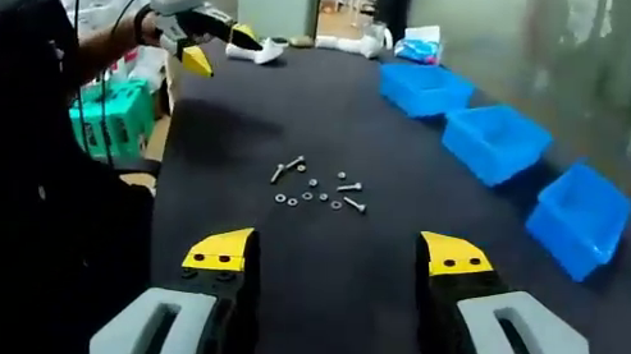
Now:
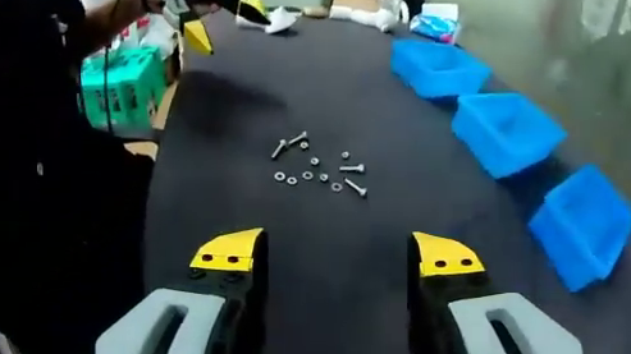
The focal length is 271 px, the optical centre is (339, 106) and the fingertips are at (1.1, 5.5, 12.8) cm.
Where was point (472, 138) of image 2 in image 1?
[463, 151]
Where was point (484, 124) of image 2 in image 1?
[474, 136]
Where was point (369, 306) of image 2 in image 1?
[375, 313]
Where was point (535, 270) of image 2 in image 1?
[536, 266]
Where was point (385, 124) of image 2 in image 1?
[378, 144]
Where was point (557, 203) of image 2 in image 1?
[552, 200]
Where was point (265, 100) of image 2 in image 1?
[260, 126]
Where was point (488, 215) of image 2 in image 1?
[485, 220]
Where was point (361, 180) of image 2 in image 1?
[359, 197]
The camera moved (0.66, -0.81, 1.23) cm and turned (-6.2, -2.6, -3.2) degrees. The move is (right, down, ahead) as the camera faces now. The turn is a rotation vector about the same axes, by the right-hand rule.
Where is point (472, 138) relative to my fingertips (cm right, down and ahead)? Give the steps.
In image 1: (463, 151)
Lens distortion: too large to triangulate
Depth by eye ≈ 32.4 cm
Right of the camera ≈ 17.5 cm
Down from the camera ≈ 4.2 cm
From the fingertips = (right, down, depth) - fingertips = (17.5, 4.2, 32.4) - (1.1, 5.5, 12.8) = (16.4, -1.3, 19.6) cm
Is that point where the fingertips would close? no
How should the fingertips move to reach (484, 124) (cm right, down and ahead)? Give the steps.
In image 1: (474, 136)
Lens distortion: too large to triangulate
Depth by eye ≈ 30.1 cm
Right of the camera ≈ 17.9 cm
Down from the camera ≈ 2.2 cm
From the fingertips = (right, down, depth) - fingertips = (17.9, 2.2, 30.1) - (1.1, 5.5, 12.8) = (16.8, -3.3, 17.3) cm
Is that point where the fingertips would close? no
